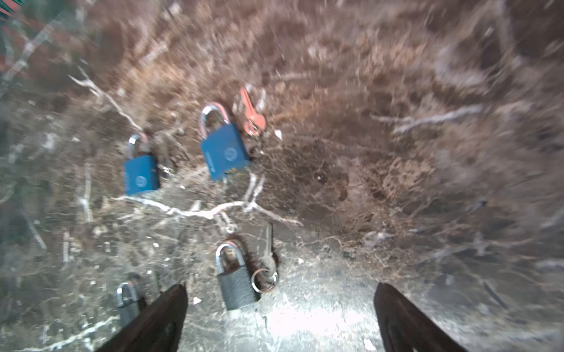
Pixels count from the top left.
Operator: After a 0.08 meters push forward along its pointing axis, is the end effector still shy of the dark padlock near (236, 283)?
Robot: No
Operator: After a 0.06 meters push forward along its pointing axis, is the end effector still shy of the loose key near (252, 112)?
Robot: Yes
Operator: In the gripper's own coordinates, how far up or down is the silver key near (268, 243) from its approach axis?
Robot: Down 2.7 centimeters
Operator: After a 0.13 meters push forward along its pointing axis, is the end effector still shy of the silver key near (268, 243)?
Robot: No
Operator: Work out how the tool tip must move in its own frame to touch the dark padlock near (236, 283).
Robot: Left 3.3 centimeters, down 5.2 centimeters and forward 4.7 centimeters
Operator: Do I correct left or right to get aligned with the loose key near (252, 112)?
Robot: Left
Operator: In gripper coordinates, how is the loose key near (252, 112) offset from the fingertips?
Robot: Left 2.2 centimeters, up 6.1 centimeters and forward 11.7 centimeters
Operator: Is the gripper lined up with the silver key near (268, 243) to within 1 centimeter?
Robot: No
